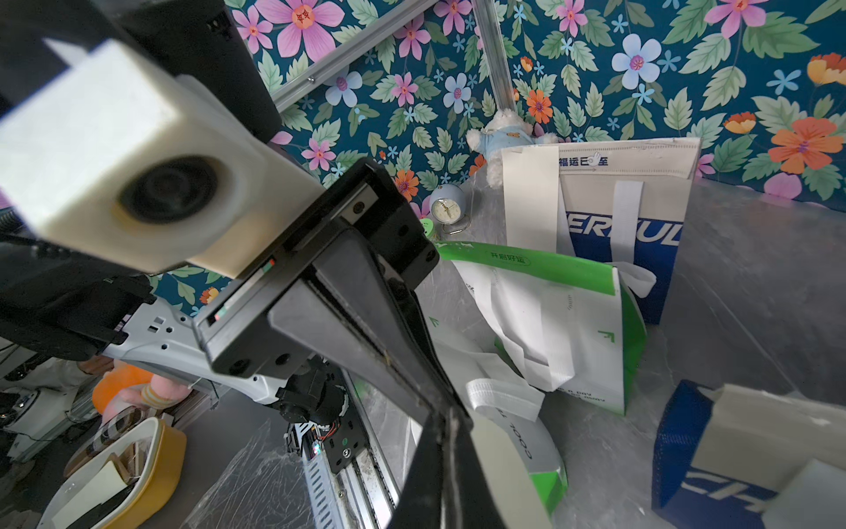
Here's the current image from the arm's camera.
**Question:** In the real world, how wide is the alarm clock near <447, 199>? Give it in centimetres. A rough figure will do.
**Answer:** 8

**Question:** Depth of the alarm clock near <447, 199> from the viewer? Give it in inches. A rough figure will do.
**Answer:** 27

